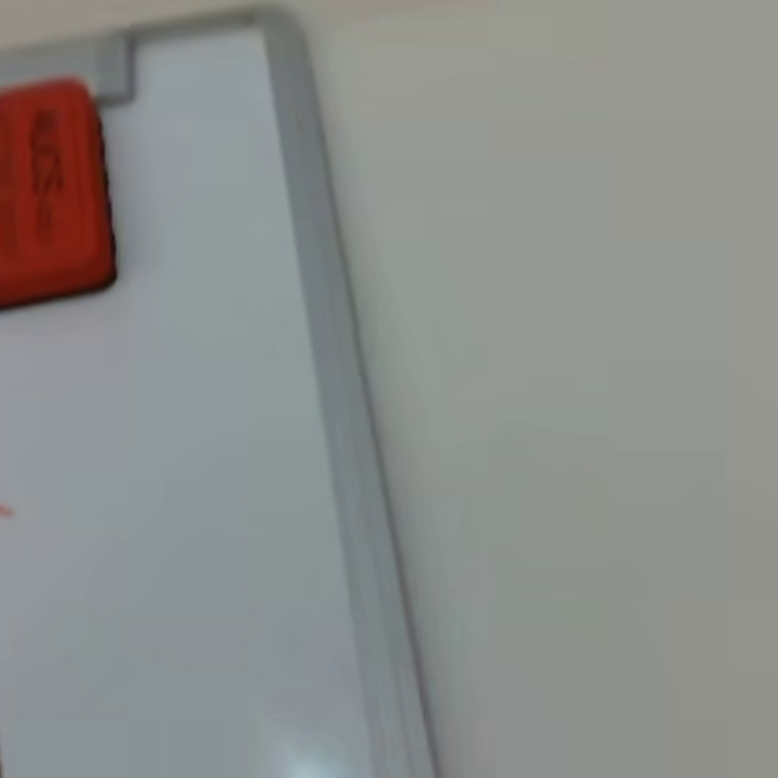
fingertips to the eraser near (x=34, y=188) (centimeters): 38
